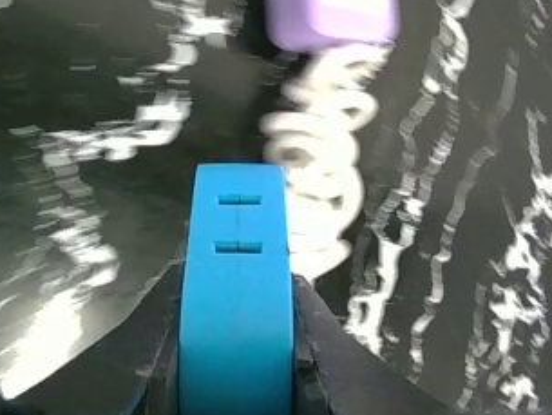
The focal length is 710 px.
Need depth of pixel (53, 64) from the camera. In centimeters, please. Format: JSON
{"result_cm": 30.3}
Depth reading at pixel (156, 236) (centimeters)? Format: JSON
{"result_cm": 33.0}
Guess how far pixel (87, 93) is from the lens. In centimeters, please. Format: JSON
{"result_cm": 31.1}
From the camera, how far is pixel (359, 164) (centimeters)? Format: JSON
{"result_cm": 38.1}
